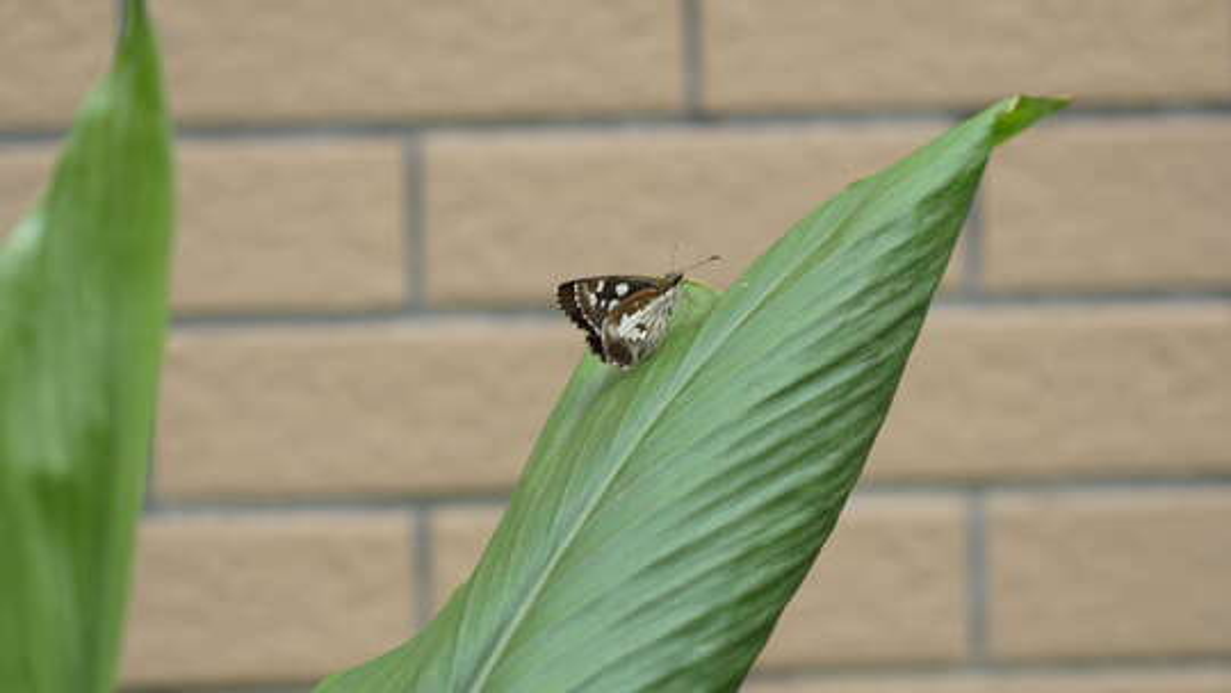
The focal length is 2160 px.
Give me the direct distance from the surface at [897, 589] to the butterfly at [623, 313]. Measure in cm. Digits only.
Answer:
29.4
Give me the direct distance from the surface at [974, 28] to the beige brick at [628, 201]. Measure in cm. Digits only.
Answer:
12.5
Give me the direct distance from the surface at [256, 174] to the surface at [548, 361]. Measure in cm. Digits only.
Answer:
11.1
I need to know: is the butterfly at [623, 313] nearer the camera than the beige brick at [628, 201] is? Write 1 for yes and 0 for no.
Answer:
1
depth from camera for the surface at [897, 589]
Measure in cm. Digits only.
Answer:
70.3
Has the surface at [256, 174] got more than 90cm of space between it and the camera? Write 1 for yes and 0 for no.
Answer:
0
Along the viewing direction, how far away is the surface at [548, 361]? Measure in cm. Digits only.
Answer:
68.9
